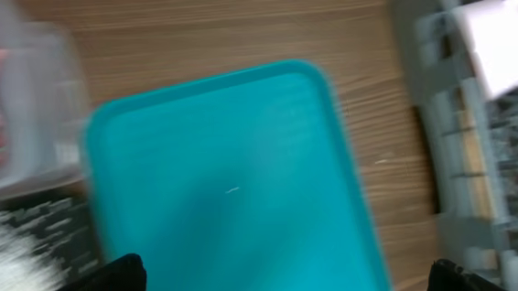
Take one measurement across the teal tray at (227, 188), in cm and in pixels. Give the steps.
Actual span: about 31.6 cm
Edges: (105, 248), (360, 190)
Span in pixels = sqrt((360 - 105)^2 + (248 - 190)^2) = 262 px
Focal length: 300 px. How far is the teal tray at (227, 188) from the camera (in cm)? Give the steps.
Distance from the camera = focal length * actual span / span in pixels = 300 * 31.6 / 262 = 36.2 cm
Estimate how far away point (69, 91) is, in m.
0.347
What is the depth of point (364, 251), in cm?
39.2
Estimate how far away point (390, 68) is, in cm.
41.5
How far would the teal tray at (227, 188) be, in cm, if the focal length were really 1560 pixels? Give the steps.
Distance from the camera = focal length * actual span / span in pixels = 1560 * 31.6 / 262 = 188.2 cm
